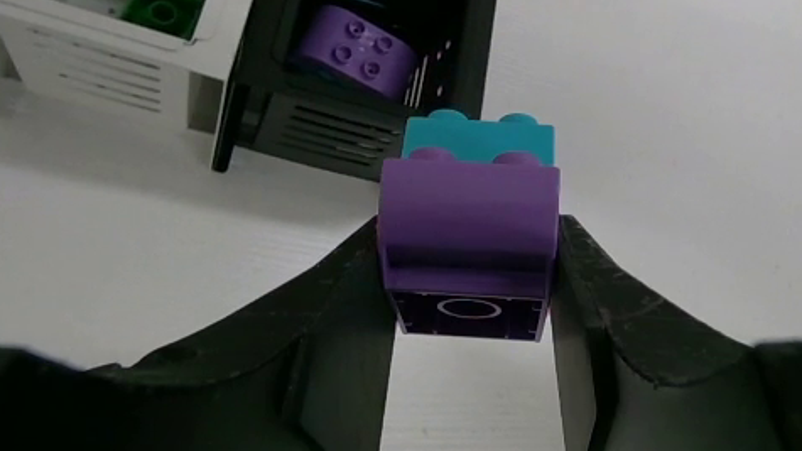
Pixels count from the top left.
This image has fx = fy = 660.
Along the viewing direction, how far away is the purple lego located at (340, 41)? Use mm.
335

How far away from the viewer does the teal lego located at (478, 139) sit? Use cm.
13.7

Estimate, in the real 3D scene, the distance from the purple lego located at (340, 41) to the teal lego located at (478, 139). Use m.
0.219

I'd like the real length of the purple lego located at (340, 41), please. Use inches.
2.2

